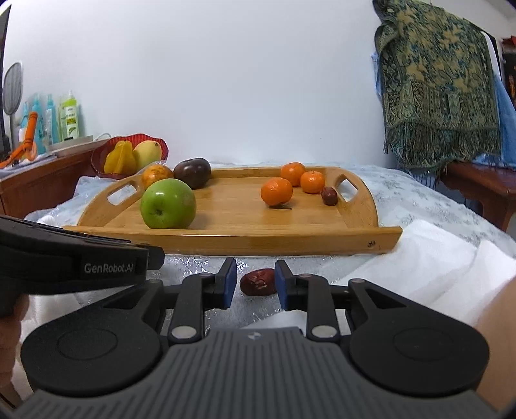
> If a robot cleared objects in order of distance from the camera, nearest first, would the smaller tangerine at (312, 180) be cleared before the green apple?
No.
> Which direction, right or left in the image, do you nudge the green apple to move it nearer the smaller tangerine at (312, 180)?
Right.
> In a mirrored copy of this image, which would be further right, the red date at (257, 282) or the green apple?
The green apple.
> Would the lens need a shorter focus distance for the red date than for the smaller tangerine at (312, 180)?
Yes.
